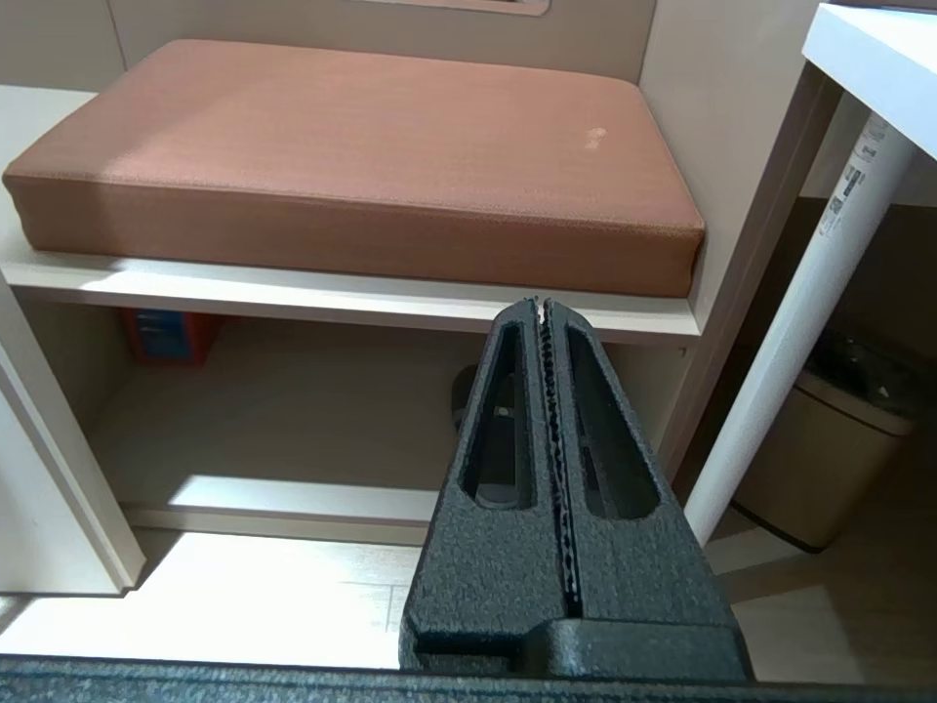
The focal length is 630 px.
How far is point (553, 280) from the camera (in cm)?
64.8
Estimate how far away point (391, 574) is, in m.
0.856
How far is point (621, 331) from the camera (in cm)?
62.5
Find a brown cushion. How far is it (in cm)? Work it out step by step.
Position in the image: (358, 146)
Opposite edges: (39, 139), (685, 188)
Size in the image = √((685 - 39)² + (188 - 139)²) = 648 px
True size ≈ 65.8 cm
Distance = focal length · true size / size in the image = 630 · 65.8 / 648 = 64.0 cm
